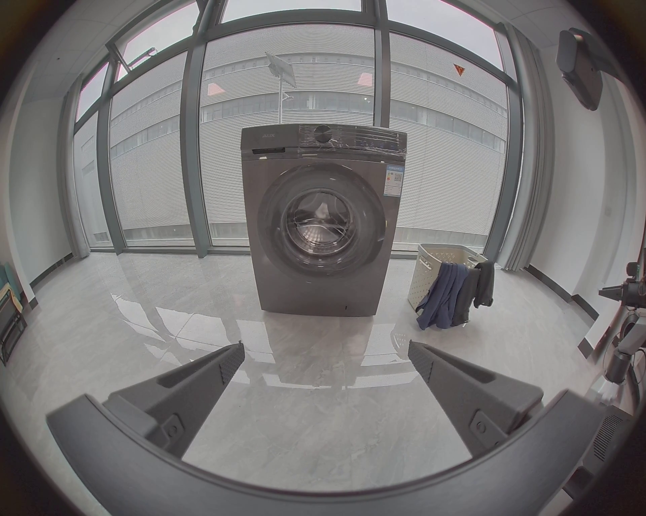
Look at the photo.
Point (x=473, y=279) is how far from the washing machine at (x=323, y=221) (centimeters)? About 76.7 centimetres
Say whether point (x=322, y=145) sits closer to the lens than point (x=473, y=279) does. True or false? True
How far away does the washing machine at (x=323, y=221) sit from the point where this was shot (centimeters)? About 65.3 centimetres
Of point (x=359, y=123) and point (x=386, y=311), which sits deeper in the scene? Point (x=359, y=123)
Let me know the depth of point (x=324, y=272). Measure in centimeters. About 73.5 centimetres
